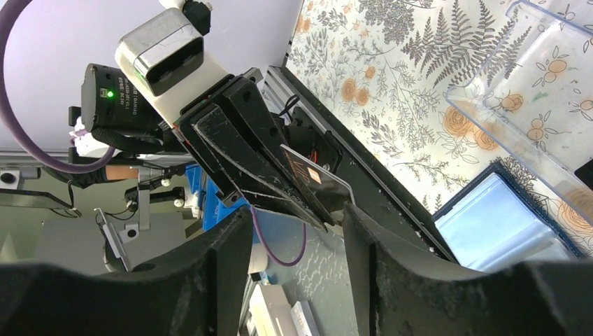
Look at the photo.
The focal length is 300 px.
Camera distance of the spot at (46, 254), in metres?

2.116 m

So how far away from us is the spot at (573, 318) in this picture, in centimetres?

3.0 cm

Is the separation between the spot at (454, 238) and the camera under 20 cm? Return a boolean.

false

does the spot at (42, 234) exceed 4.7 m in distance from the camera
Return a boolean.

false

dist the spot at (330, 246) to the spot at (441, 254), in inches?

9.1 in

